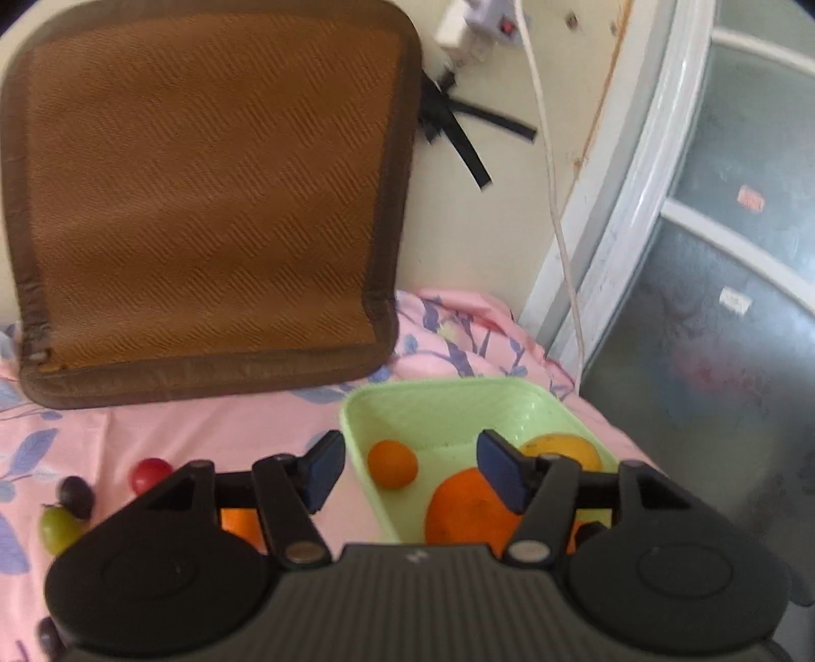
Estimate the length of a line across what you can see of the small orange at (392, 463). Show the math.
True size ≈ 3.1 cm
Endpoints: (392, 440), (392, 490)
Apparent size = 490 − 440 = 50 px
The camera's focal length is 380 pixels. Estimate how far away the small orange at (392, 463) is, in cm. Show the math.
Depth = focal length × true size ÷ apparent size = 380 × 3.1 ÷ 50 = 23.6 cm
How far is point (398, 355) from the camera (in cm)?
36.6
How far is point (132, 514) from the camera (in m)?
0.061
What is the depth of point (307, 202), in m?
0.290
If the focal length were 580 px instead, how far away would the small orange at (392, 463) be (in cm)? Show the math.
Depth = focal length × true size ÷ apparent size = 580 × 3.1 ÷ 50 = 36.0 cm
